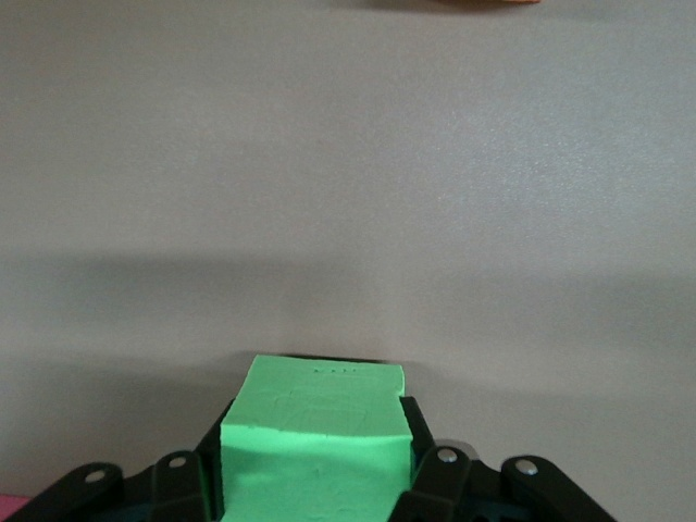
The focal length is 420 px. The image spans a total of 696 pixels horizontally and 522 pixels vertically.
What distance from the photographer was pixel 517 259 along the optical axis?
0.610 ft

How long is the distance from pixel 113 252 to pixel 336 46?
134mm

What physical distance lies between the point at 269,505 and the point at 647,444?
0.178m

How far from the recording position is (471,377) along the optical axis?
192 mm

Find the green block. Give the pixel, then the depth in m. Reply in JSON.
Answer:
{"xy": [315, 419], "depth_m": 0.128}

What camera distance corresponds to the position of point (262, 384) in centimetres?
15.0

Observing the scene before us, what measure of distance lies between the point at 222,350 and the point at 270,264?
0.046 metres

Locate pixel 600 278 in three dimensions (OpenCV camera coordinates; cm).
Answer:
(11.1, 0.7, 18.6)

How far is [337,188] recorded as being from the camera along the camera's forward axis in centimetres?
18.4

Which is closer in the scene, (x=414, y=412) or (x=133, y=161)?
(x=414, y=412)

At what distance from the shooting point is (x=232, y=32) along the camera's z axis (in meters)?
0.178

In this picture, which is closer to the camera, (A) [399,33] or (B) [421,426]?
(B) [421,426]

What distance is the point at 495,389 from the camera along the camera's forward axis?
0.193m

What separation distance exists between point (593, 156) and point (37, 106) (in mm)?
243

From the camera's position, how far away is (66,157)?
18.4cm

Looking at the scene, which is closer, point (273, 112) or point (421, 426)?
point (421, 426)

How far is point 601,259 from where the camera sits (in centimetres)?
18.5

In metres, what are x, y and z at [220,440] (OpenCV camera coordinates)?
(-0.039, 0.053, 0.125)
